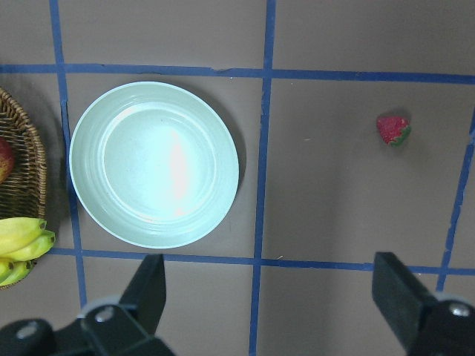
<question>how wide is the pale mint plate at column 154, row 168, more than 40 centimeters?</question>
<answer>No</answer>
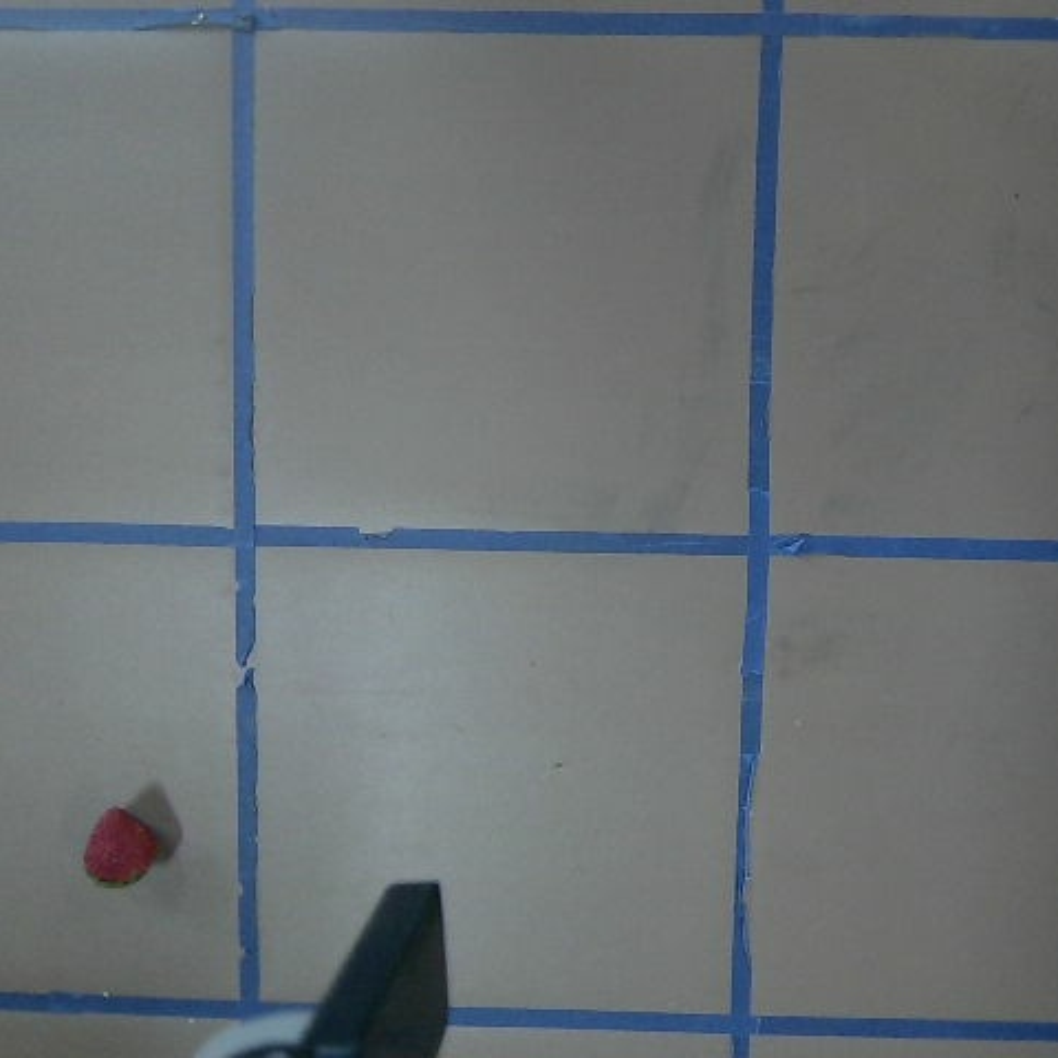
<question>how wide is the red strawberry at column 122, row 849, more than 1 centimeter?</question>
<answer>Yes</answer>
